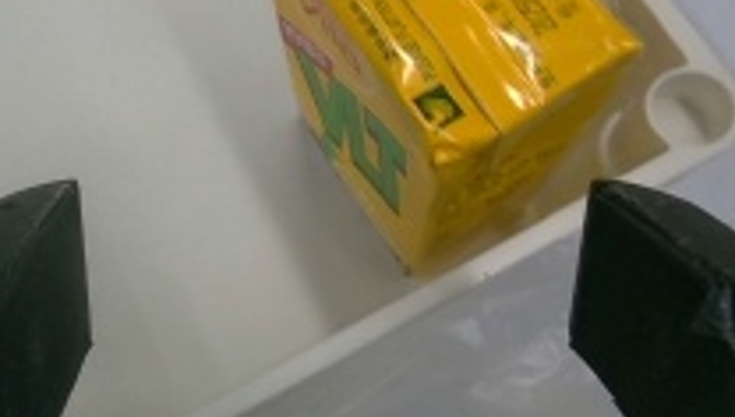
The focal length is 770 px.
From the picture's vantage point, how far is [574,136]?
0.156m

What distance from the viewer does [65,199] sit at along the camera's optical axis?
91 mm

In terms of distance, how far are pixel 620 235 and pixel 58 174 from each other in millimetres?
193

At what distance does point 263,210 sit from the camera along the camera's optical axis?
233 mm

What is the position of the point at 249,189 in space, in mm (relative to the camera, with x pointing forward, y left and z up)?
(235, 37, 6)

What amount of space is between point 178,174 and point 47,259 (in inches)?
6.12

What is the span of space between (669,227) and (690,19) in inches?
7.27

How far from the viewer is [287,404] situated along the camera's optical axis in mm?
158

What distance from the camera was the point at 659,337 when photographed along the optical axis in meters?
0.088

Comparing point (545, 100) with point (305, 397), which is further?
point (305, 397)

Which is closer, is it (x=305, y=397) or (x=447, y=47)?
(x=447, y=47)

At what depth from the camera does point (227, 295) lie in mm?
226

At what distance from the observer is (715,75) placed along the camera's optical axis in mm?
158

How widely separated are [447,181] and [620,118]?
0.171ft

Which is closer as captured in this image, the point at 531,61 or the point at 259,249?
the point at 531,61

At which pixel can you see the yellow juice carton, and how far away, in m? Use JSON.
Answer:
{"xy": [432, 12], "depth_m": 0.131}

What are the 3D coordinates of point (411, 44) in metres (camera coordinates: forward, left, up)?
(0.130, -0.007, 0.027)

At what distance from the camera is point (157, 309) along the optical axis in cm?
22.6
